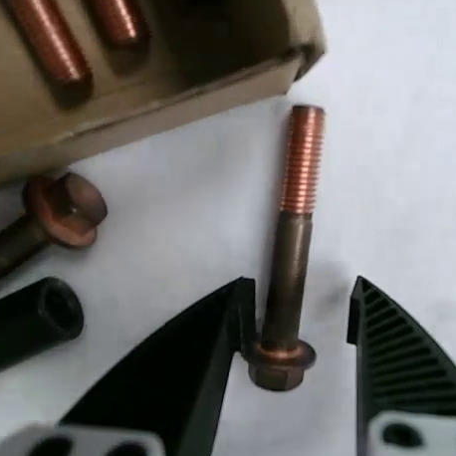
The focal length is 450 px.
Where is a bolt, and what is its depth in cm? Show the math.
Pixel: (294, 230)
Opposite edges: (273, 390), (324, 113)
Apparent span = sqrt((324 - 273)^2 + (390 - 113)^2) = 282 px
Physical span: about 8.5 cm
Distance from the camera = focal length * physical span / apparent span = 450 * 8.5 / 282 = 13.6 cm
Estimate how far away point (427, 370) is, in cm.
9.3
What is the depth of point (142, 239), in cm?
13.9
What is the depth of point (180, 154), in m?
0.137
